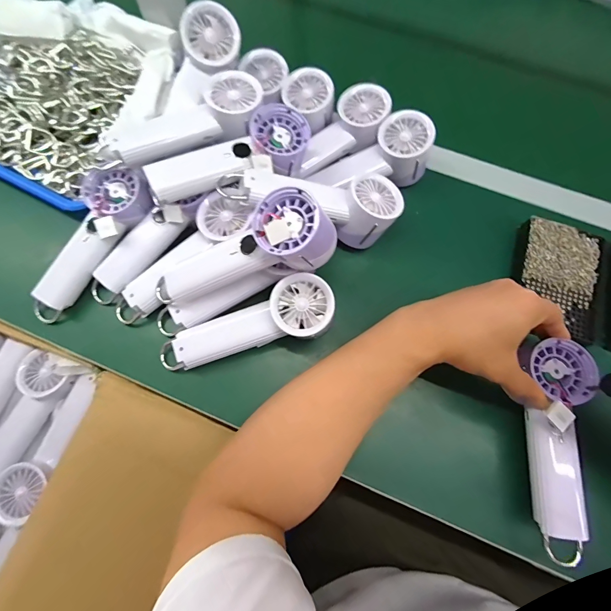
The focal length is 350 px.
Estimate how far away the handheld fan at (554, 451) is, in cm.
32.4
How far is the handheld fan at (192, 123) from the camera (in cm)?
38.8
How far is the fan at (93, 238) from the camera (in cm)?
39.3
